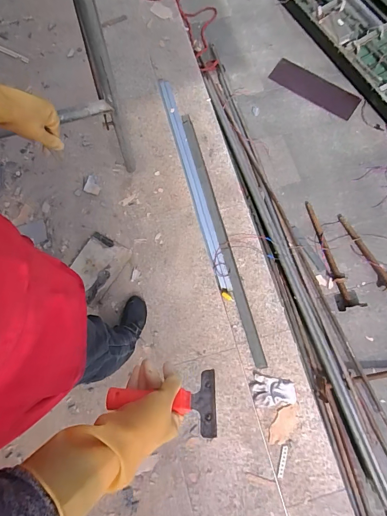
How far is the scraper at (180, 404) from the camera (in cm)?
44.9
